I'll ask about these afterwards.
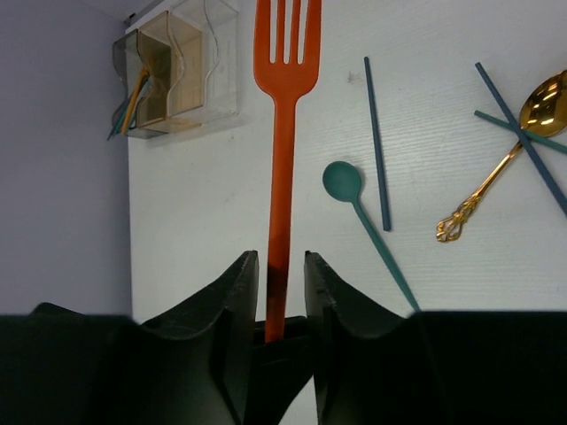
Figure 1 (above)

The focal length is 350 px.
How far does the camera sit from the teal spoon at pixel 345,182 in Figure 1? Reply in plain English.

Its depth is about 372 millimeters.

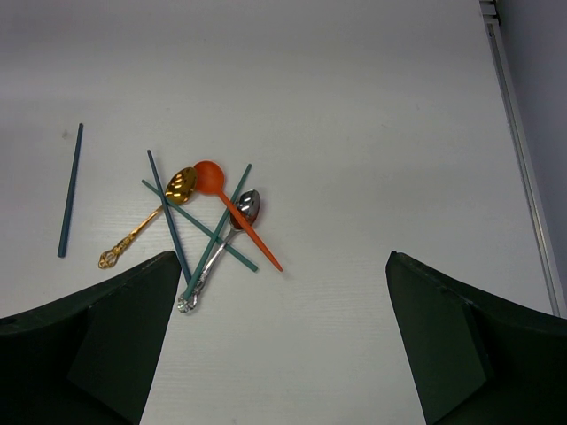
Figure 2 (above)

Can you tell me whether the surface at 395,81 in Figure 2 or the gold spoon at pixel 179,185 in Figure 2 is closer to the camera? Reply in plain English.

the gold spoon at pixel 179,185 in Figure 2

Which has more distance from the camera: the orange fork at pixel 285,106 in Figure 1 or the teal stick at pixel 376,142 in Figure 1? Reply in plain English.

I think the teal stick.

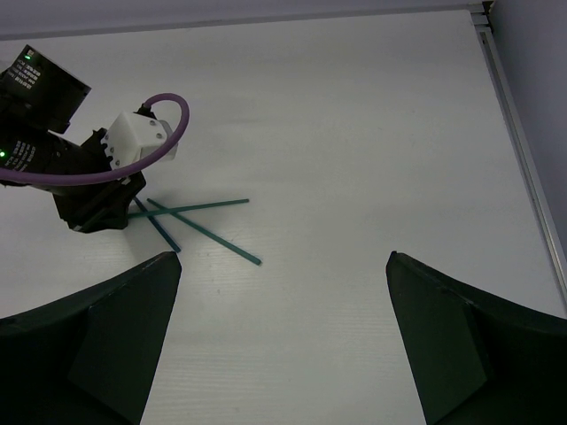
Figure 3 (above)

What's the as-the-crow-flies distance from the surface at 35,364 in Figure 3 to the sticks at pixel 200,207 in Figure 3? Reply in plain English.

Roughly 416 millimeters in a straight line.

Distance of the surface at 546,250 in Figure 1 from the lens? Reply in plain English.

Its depth is about 273 millimeters.

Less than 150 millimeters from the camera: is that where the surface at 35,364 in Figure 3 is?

Yes

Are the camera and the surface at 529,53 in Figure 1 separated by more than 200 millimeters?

Yes

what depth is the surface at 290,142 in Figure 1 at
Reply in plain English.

121 millimeters from the camera.

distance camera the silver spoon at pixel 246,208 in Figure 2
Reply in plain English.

Looks like 414 millimeters.

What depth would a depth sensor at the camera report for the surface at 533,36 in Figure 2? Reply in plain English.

Somewhere near 500 millimeters.

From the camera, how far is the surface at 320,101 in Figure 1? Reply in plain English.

Around 407 millimeters.

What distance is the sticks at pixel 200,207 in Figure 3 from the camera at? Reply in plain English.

The camera is 475 millimeters from the sticks at pixel 200,207 in Figure 3.

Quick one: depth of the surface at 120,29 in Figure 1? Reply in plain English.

About 717 millimeters from the camera.

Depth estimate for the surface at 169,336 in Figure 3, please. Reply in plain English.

411 millimeters, roughly.

